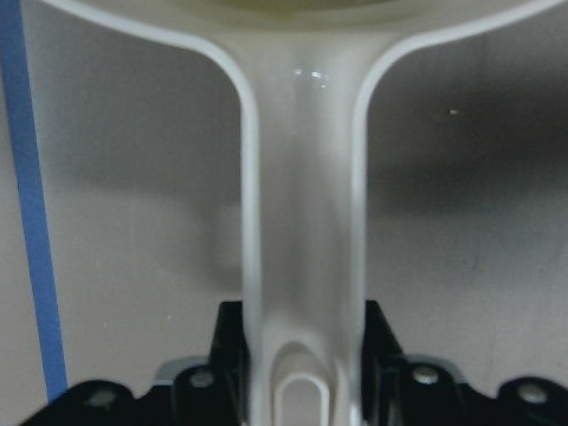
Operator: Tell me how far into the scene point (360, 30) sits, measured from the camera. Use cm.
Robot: 16.8
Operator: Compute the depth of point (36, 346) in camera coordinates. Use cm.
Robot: 23.4
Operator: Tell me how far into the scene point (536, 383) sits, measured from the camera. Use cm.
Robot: 10.8
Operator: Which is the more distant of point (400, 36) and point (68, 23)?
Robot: point (68, 23)
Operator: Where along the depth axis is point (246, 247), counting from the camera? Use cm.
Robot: 14.8
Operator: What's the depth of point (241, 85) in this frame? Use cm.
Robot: 14.4
